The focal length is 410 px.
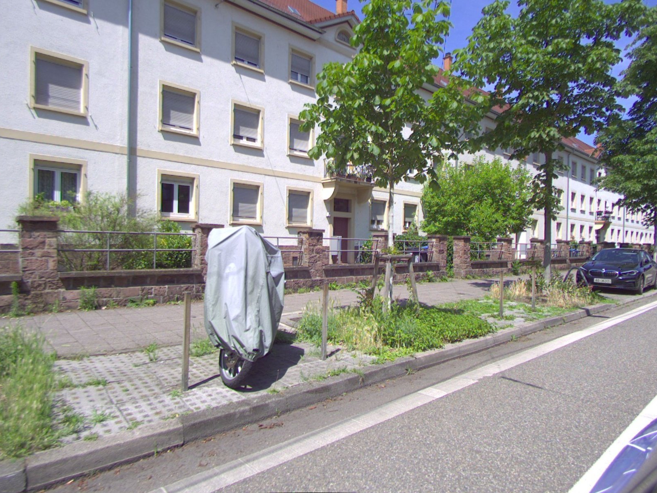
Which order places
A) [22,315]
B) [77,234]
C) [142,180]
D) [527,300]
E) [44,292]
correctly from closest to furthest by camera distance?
[22,315] < [44,292] < [77,234] < [527,300] < [142,180]

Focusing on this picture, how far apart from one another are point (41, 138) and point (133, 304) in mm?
7330

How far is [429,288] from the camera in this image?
1195cm

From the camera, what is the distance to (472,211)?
2167cm

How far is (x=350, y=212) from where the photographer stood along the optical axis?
1997 centimetres

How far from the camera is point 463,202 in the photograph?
22.0 meters

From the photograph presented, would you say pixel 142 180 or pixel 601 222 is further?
pixel 601 222

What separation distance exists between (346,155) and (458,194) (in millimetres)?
16925

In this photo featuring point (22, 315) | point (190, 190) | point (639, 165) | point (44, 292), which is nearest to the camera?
point (22, 315)

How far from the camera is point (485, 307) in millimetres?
9057

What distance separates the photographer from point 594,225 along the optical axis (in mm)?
44880

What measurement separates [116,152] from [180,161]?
2128mm

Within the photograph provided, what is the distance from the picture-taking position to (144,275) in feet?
25.5

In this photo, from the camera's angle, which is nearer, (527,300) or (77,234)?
(77,234)

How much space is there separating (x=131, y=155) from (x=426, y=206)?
50.9 ft

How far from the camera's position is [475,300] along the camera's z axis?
9989 millimetres

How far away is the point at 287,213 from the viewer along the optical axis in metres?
17.5

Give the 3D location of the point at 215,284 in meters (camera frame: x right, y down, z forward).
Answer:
(-1.13, 0.37, 4.03)

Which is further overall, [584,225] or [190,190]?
[584,225]

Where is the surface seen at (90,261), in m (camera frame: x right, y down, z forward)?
(-4.57, 0.27, 7.63)

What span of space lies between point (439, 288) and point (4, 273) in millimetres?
10192

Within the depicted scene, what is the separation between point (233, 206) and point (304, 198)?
3603mm

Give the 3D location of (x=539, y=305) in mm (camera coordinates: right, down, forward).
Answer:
(4960, 1321, 9831)
